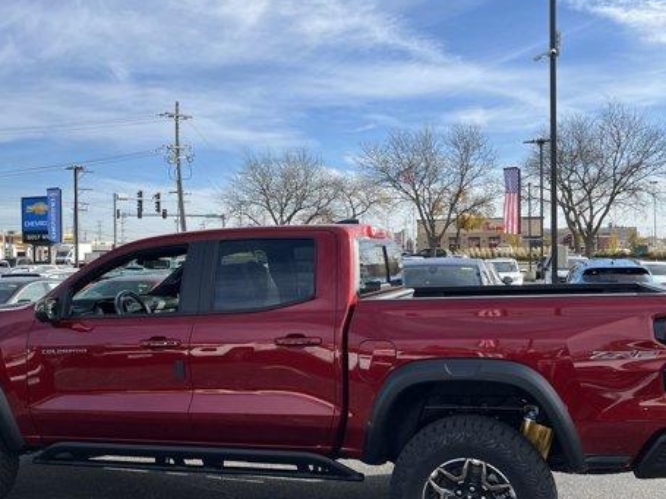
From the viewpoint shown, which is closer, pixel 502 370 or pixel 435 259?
pixel 502 370

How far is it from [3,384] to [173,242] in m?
1.38

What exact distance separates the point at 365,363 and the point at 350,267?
1.95ft

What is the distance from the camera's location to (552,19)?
752 inches

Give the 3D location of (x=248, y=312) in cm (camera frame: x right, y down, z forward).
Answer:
(-49, 36, 422)

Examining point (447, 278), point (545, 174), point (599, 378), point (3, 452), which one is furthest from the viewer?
point (545, 174)

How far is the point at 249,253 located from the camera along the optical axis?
4.42 metres

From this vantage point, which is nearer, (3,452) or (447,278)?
(3,452)

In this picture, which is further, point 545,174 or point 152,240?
point 545,174

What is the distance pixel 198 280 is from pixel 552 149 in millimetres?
16389

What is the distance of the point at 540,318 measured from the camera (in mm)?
3766

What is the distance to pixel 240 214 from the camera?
59061 millimetres

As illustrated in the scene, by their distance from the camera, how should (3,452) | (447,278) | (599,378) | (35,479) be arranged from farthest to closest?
(447,278)
(35,479)
(3,452)
(599,378)

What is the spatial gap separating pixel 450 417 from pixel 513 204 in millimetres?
29732

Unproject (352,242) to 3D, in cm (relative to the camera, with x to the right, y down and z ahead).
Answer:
(11, -4, 436)

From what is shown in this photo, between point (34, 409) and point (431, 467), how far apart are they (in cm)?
244

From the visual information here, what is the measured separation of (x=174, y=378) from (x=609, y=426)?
2.34 meters

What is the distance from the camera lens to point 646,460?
374 cm

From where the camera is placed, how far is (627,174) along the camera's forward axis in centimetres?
4322

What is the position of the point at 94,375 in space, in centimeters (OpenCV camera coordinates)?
(-143, 76, 439)

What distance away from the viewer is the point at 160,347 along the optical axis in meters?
4.27

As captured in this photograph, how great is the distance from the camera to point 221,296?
4.35 meters

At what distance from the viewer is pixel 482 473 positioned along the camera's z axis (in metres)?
3.78
